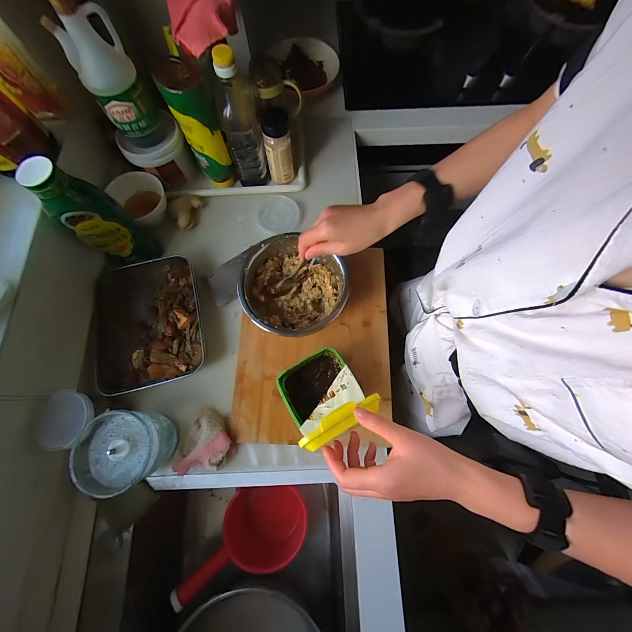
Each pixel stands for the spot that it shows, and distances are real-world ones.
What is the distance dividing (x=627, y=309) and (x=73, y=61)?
748 mm

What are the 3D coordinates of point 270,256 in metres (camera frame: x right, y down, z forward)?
(-0.091, -0.119, 0.549)

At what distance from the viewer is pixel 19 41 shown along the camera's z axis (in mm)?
433

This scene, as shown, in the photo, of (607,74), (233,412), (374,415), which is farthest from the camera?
(233,412)

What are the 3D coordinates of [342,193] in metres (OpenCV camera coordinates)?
(0.071, -0.325, 0.733)

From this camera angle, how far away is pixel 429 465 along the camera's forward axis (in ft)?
0.89

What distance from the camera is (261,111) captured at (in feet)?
1.97

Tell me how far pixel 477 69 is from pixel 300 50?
65.3cm

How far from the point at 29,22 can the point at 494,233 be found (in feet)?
2.38

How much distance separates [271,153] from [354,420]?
0.57m

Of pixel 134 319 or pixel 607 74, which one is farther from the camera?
pixel 134 319

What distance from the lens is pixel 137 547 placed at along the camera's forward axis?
1.910ft

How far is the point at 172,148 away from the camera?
1.870 feet

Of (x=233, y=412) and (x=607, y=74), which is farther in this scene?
(x=233, y=412)

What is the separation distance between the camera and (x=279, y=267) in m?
0.56

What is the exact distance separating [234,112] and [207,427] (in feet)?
1.99

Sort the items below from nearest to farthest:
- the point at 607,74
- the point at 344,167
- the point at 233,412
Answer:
the point at 607,74 → the point at 233,412 → the point at 344,167

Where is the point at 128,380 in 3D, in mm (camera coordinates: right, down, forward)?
(-367, 126, 537)

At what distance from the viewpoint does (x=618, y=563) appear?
0.22 metres

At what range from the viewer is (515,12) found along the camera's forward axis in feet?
2.81

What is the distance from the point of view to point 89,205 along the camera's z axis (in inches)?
17.96

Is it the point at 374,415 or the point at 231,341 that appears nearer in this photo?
the point at 374,415

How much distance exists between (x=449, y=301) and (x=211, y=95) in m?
0.54
